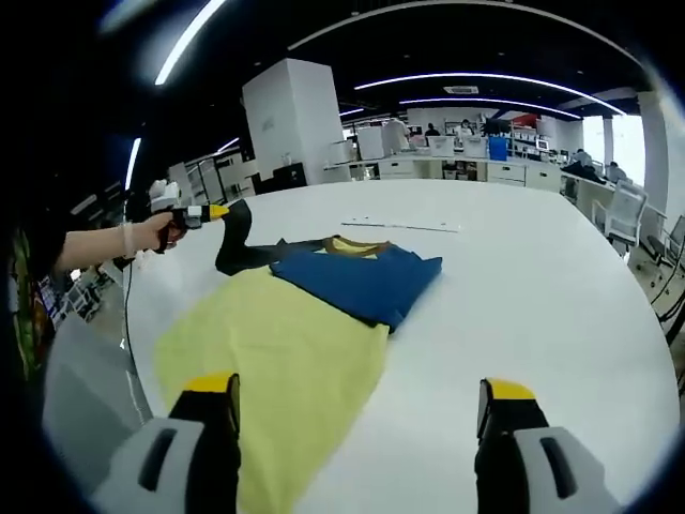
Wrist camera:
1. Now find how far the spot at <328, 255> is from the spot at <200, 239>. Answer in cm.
about 72.5 centimetres
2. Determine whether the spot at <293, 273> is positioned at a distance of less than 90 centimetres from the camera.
yes
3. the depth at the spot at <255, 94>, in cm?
about 222.8 centimetres
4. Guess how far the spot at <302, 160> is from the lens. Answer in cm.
about 250.3 centimetres
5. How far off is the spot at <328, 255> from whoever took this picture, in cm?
about 41.2 centimetres
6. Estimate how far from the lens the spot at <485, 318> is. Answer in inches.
about 9.0 inches
